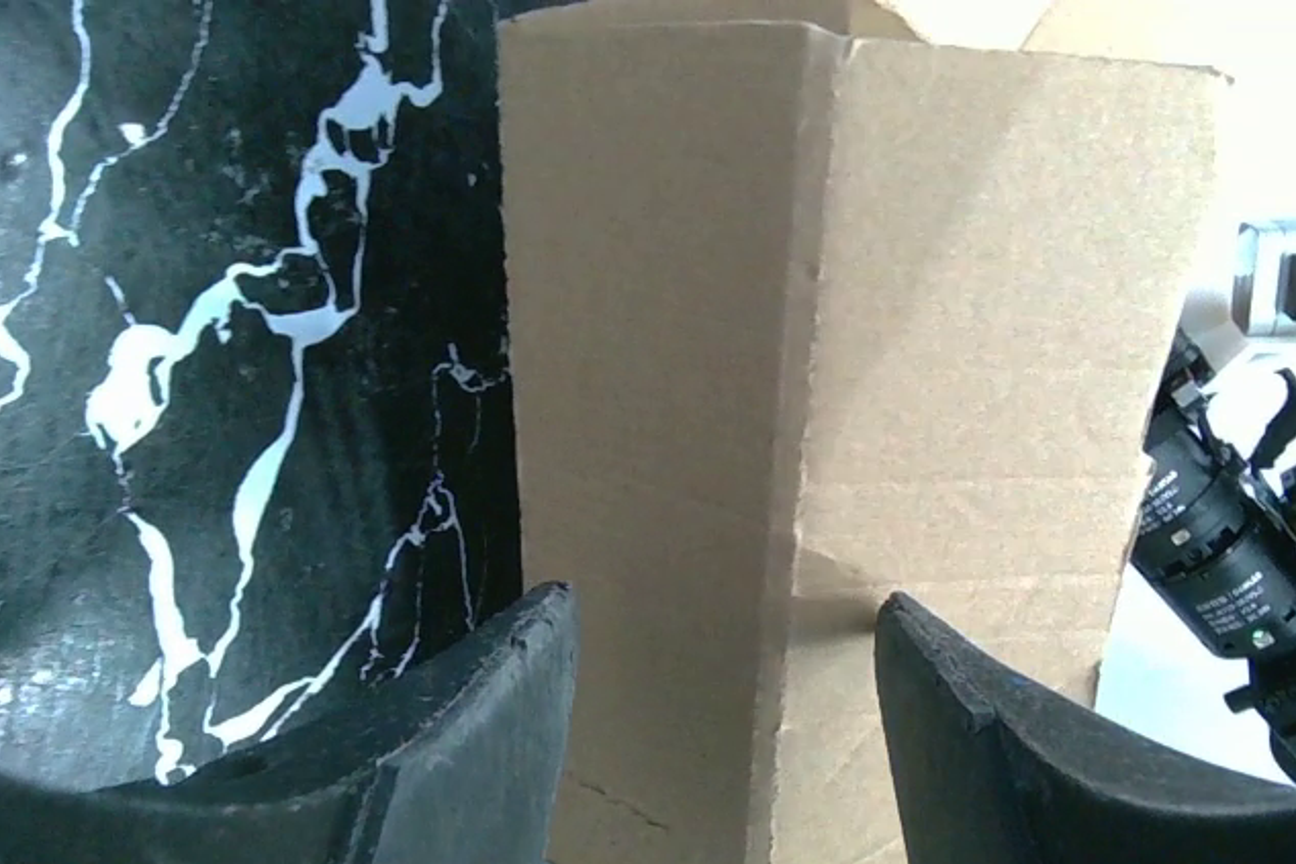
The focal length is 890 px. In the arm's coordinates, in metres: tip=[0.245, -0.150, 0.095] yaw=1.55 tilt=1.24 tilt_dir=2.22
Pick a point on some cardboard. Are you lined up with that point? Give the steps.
Cardboard: pixel (857, 225)
Where the gripper would land if lowered straight down: (722, 603)
Gap right in the picture: about 0.002 m
Gap up in the picture: about 0.060 m
Picture right, in the arm's axes = (cos(yaw), sin(yaw)) = (cos(1.55), sin(1.55)) = (0.021, 1.000)
Picture up, in the arm's axes = (-sin(yaw), cos(yaw)) = (-1.000, 0.021)
Move = gap right * picture right + gap up * picture up = 0.002 * (0.021, 1.000) + 0.060 * (-1.000, 0.021) = (-0.060, 0.003) m
New position = tip + move = (0.245, -0.150) + (-0.060, 0.003) = (0.185, -0.147) m
Length of the move = sqrt((-0.060)^2 + 0.003^2) = 0.060 m
Lined up (within 0.02 m)? 0.060 >= 0.02, so no
